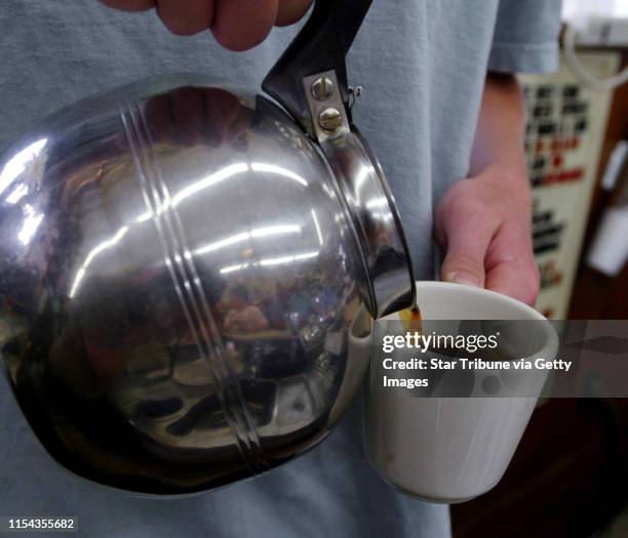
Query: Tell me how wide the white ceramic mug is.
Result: 4 in
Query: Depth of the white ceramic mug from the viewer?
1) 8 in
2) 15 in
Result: 2
